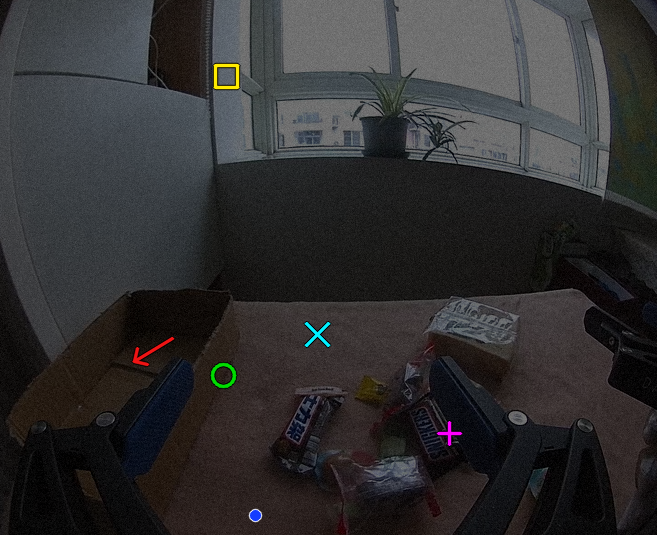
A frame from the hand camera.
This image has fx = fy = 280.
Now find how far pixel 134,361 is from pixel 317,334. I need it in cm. 23.2 cm.
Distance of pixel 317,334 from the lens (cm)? 33.9 cm.
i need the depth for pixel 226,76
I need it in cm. 71.8 cm.
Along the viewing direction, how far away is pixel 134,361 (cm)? 26.3 cm.
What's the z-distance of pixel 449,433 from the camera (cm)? 17.6 cm.
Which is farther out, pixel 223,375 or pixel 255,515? Pixel 223,375.
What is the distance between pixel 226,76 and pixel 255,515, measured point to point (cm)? 102.7 cm.
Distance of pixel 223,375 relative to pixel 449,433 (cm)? 22.2 cm.
